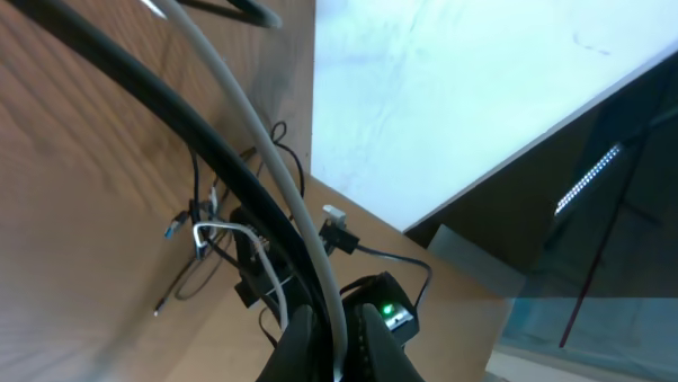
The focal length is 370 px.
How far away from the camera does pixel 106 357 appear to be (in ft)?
1.815

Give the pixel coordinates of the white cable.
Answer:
(241, 113)

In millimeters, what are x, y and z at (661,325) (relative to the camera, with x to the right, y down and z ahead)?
(1278, 532, 1452)

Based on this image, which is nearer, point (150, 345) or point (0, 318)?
point (0, 318)

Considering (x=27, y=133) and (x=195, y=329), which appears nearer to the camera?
(x=27, y=133)

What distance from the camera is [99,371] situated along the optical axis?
0.559 metres

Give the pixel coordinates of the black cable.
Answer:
[163, 96]

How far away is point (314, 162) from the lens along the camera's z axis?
3.626 feet

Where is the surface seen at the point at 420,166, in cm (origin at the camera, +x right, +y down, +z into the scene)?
(16.9, -5.1, 76.4)

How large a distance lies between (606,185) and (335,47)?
5.827 ft

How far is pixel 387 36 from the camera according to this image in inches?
19.85

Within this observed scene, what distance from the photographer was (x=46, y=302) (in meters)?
0.347

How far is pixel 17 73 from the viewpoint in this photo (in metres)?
0.206

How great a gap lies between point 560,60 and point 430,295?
2.870 ft

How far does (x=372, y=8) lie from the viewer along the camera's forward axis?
1.557 ft

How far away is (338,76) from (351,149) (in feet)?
0.855

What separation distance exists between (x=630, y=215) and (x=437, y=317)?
4.123 feet

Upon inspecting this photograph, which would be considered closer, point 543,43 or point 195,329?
point 543,43

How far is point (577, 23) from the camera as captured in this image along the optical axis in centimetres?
34.9
